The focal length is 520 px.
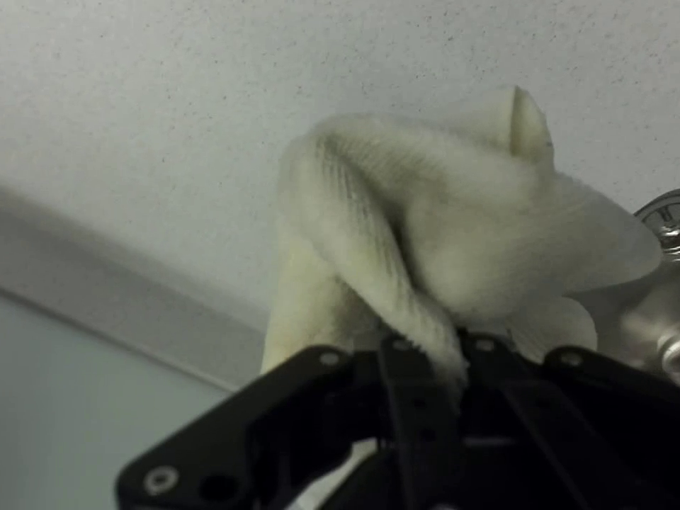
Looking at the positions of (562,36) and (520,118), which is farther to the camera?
(562,36)

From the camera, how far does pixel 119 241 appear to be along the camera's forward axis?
64.3 cm

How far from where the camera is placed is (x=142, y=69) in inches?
18.95

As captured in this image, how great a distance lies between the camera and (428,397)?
0.10m

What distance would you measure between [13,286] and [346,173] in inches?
23.05

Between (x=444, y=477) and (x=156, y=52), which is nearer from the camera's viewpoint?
(x=444, y=477)

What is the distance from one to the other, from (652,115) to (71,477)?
650 millimetres

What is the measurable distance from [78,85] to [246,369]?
15.36 inches

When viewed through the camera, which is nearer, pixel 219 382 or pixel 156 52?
pixel 156 52

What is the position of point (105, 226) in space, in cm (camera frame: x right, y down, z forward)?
(-29.0, -3.5, 62.7)

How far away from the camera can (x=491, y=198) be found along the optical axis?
0.458 ft

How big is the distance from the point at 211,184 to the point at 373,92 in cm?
20.7

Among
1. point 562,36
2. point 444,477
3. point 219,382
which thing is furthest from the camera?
point 219,382

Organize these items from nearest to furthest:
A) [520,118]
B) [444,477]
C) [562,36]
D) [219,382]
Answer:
1. [444,477]
2. [520,118]
3. [562,36]
4. [219,382]

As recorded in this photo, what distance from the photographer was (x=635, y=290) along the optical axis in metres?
0.61

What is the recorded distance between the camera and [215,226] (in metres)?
0.60

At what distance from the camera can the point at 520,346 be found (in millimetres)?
151

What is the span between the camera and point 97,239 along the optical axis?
64.3 cm

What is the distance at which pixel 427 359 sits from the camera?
0.13 meters

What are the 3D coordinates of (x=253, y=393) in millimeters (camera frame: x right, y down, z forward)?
(-18, 29, 107)

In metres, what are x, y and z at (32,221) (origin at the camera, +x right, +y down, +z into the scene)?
(-0.388, -0.043, 0.637)
